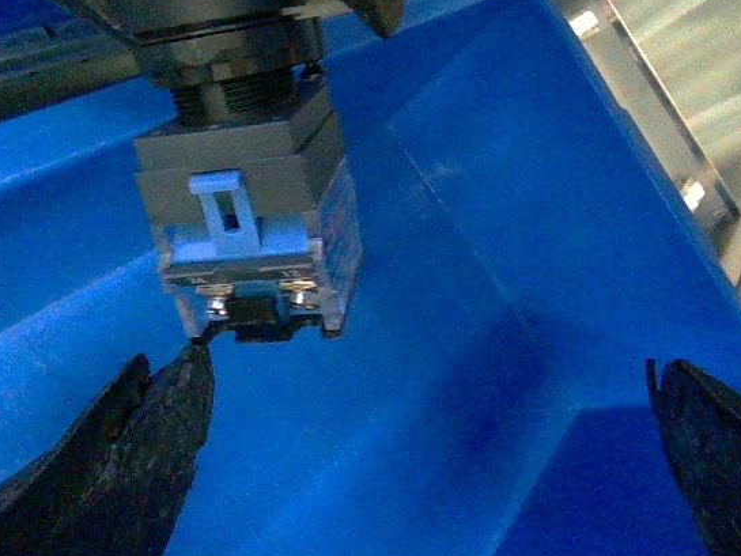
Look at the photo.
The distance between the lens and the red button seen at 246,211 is nine centimetres.
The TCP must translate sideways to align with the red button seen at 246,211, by three centimetres to the left.
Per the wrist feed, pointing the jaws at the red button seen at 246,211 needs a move up.
